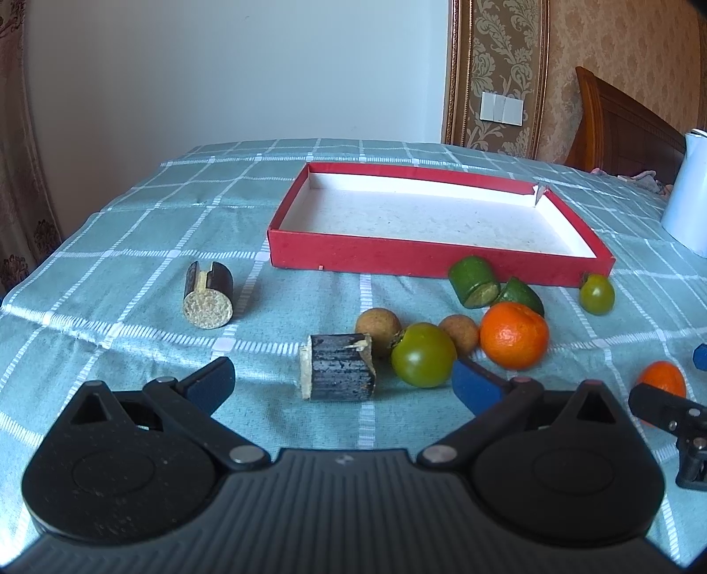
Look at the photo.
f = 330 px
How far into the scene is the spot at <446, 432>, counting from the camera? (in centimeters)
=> I'd estimate 14.8 cm.
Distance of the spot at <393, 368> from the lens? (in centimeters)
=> Roughly 18.2 cm from the viewpoint.
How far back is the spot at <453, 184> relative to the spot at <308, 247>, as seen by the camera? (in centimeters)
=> Around 14.6 cm, I think.
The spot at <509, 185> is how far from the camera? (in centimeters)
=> Its depth is about 38.8 cm.
